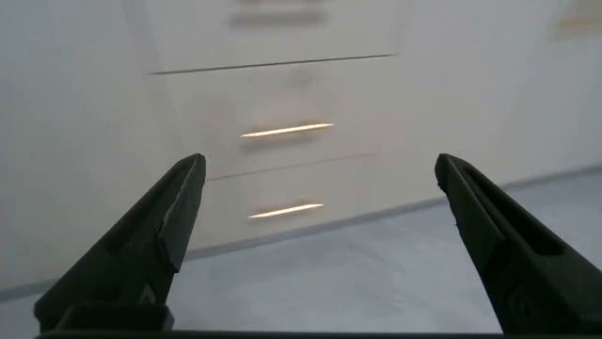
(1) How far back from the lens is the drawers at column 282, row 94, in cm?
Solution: 57.2 cm
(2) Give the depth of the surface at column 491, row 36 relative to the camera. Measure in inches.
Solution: 25.6 in
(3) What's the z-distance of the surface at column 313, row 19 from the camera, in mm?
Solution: 498 mm
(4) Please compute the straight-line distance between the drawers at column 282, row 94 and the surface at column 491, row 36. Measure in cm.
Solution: 46.9 cm
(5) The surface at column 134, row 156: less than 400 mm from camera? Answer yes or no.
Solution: no
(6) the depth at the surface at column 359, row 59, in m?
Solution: 0.578 m
